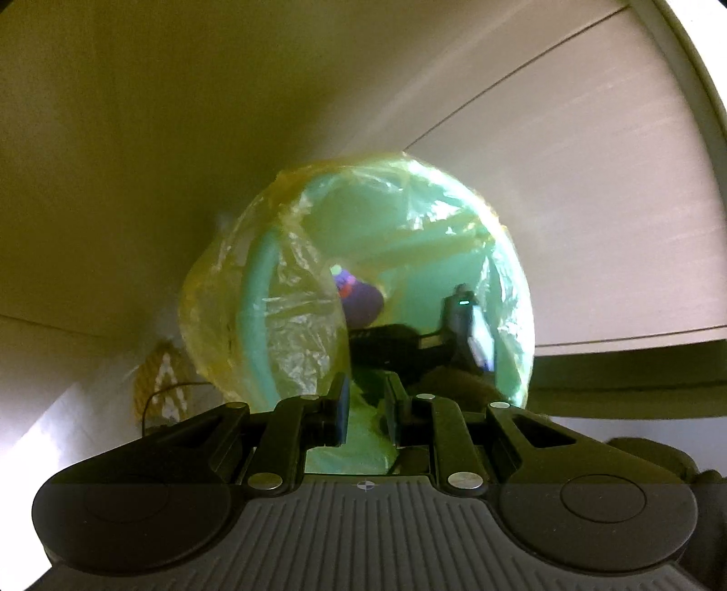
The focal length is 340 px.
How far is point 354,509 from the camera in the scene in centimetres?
5.2

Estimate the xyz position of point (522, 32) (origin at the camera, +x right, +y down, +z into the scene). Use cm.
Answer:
(13.8, -23.6, 21.3)

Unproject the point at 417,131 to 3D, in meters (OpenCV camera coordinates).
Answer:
(0.059, -0.198, 0.374)

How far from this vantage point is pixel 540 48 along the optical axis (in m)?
0.22

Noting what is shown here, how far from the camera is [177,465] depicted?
0.06 metres

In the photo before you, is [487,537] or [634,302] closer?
[487,537]

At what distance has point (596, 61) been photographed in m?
0.20

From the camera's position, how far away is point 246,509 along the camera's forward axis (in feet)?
0.17

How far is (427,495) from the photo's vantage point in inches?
2.18

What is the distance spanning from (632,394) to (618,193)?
0.29 metres

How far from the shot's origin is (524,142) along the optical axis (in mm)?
309

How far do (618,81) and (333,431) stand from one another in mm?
344

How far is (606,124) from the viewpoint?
0.761ft

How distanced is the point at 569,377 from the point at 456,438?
1.618 feet

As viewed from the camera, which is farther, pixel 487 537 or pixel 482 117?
pixel 482 117

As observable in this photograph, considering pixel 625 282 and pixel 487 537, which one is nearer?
pixel 487 537

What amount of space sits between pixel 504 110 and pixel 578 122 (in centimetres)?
8.2
